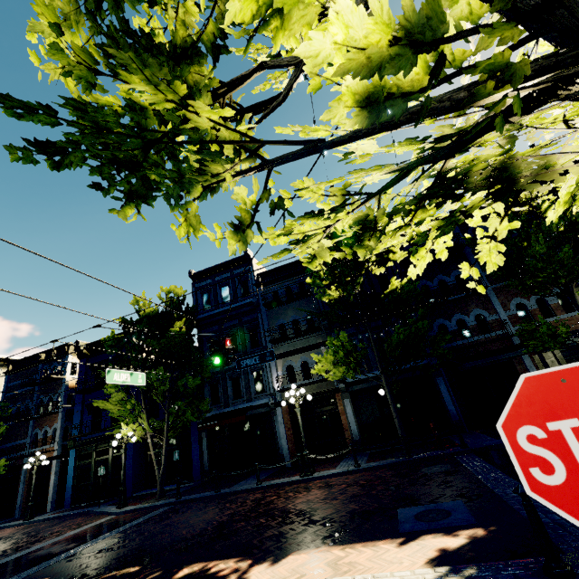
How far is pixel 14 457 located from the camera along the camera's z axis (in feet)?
74.1

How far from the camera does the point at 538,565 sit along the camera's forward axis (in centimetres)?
359

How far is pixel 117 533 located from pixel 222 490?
164 inches

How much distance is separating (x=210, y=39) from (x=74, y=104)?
106cm

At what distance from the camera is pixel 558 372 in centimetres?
90

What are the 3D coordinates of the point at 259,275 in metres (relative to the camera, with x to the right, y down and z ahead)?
(-2.20, -1.02, 21.06)

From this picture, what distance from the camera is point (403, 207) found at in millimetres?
2182

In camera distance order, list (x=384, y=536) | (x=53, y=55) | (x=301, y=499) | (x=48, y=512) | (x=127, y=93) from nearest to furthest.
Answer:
(x=53, y=55) < (x=127, y=93) < (x=384, y=536) < (x=301, y=499) < (x=48, y=512)

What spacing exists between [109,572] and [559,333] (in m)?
15.9

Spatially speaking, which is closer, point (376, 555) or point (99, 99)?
point (99, 99)

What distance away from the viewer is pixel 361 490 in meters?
8.62

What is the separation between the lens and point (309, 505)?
831 cm

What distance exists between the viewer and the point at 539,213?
13.5 metres

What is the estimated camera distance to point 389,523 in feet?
19.2

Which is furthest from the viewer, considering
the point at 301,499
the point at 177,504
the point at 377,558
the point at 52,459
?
the point at 52,459

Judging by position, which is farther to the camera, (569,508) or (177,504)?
(177,504)

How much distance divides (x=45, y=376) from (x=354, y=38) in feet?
98.4

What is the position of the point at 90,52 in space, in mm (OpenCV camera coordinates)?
(-710, -846, 1035)

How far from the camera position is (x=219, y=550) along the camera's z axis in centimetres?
643

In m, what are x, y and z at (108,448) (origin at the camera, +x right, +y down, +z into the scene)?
(-12.57, 11.00, 20.06)

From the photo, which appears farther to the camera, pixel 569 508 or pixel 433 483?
pixel 433 483

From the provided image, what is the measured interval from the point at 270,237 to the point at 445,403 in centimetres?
1552

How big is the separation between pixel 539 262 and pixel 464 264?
1150 centimetres
